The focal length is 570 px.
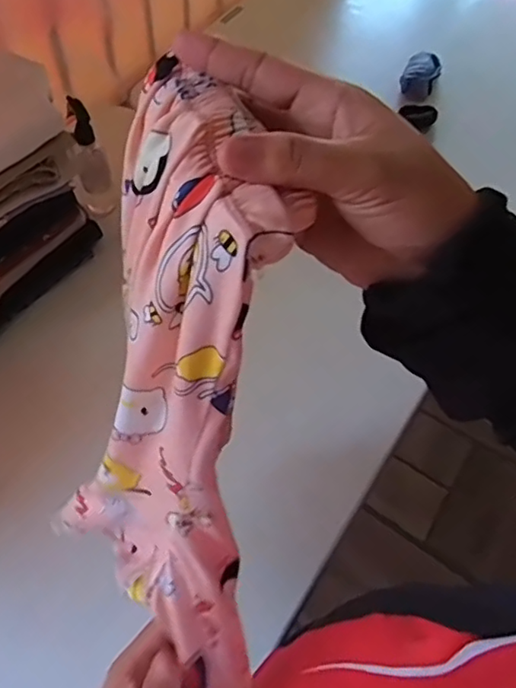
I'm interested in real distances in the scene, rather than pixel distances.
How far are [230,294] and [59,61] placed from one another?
0.896 m

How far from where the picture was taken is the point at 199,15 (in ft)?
3.901

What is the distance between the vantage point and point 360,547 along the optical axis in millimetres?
1347

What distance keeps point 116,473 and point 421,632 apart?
190 mm

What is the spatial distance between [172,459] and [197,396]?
2.26 inches

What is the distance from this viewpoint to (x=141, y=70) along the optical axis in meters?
1.093

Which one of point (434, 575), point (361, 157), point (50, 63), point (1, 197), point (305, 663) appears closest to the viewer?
point (361, 157)

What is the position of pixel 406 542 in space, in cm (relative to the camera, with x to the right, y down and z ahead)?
(30.8, 41.9, 133.8)

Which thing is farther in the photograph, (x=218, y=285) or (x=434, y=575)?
(x=434, y=575)

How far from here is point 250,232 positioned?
20.5cm

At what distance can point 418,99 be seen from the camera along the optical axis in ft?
3.387

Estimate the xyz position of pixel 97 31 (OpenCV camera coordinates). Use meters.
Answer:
(-0.291, -0.569, 0.948)

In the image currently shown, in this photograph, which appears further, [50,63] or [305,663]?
[50,63]

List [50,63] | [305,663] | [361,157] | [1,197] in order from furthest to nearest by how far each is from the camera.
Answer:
[50,63] → [1,197] → [305,663] → [361,157]

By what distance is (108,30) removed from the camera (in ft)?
3.192

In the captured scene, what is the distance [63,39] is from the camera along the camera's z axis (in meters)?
0.891

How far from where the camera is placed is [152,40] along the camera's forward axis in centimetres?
108.4

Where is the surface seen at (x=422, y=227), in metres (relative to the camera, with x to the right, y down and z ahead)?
(0.062, -0.047, 0.228)

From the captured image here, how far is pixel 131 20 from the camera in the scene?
3.303ft

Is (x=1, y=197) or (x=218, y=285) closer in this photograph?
(x=218, y=285)

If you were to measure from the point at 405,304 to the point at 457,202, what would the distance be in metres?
0.047

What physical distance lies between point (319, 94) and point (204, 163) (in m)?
0.061

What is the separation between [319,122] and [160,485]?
0.693 ft
